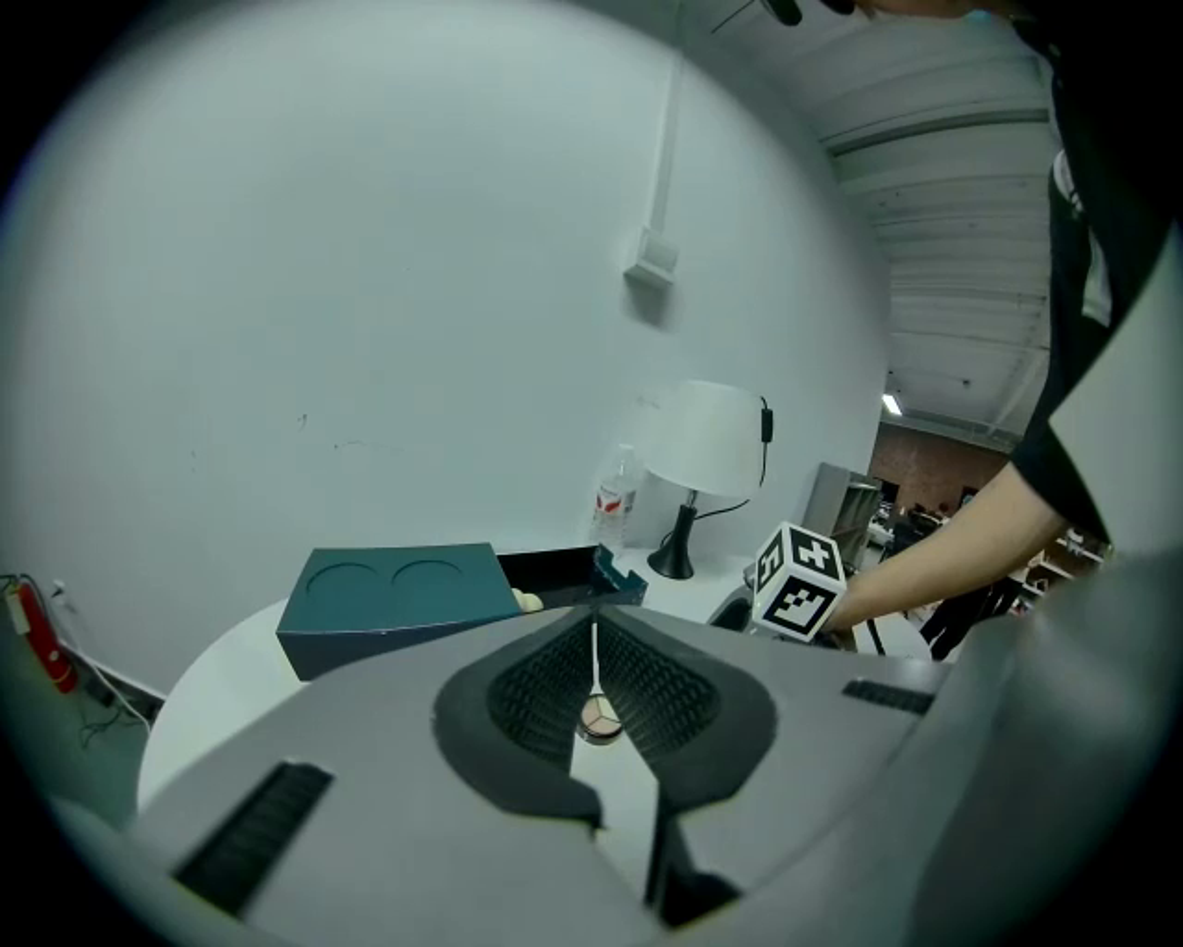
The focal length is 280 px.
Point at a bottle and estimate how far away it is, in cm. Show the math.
Pixel: (618, 485)
Edges: (604, 543), (628, 445)
Size in the image = √((628 - 604)² + (543 - 445)²) = 101 px
Physical size ≈ 18.9 cm
Distance from the camera = focal length × physical size / size in the image = 280 × 18.9 / 101 = 52.4 cm
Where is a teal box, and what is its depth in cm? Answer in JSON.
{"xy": [359, 603], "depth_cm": 21.7}
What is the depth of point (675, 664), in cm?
6.5
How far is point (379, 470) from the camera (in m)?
0.370
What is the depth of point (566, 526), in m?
0.534
